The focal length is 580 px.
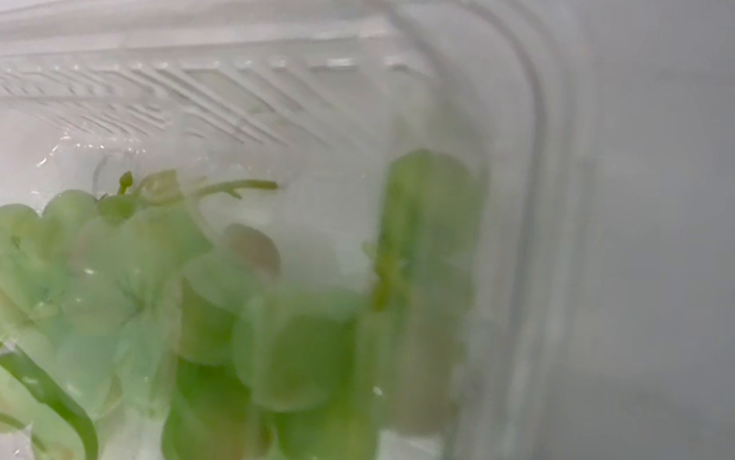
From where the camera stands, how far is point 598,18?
12.0 centimetres

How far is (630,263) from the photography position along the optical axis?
116 mm

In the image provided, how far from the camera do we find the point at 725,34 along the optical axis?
11.4cm

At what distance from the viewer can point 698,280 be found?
113mm

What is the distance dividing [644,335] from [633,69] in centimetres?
4.1

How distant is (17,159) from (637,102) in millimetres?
173

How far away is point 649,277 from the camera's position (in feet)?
0.378

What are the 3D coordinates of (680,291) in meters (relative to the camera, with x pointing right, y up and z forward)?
(0.045, -0.008, 0.114)

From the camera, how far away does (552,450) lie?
0.118 m

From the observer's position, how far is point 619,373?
0.116m

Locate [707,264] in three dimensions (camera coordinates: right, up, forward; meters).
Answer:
(0.049, -0.004, 0.113)

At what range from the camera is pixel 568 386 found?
118mm

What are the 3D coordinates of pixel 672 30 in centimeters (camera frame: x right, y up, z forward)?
(4.7, 3.1, 11.6)

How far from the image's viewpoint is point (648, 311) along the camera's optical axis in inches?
4.53
